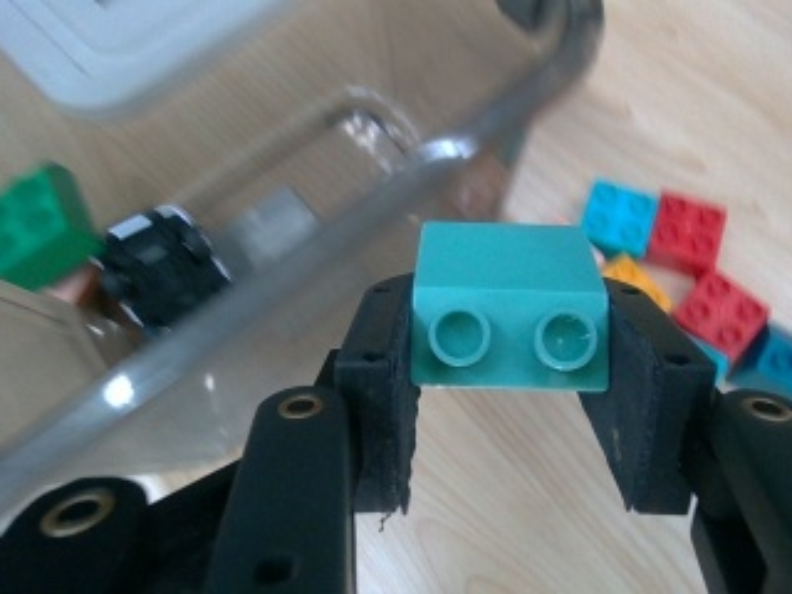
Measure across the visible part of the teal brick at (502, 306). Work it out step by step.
Actual span ≈ 3.3 cm
Opposite edges: (414, 306), (607, 306)
Span in pixels = 607 - 414 = 193 px
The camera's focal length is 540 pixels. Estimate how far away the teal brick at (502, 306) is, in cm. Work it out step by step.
Depth = focal length · actual span / span in pixels = 540 · 3.3 / 193 = 9.2 cm
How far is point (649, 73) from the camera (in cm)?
30.6
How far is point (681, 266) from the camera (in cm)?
25.4
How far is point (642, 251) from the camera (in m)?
0.247
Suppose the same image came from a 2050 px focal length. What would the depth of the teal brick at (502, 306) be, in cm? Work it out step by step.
Depth = focal length · actual span / span in pixels = 2050 · 3.3 / 193 = 35.1 cm
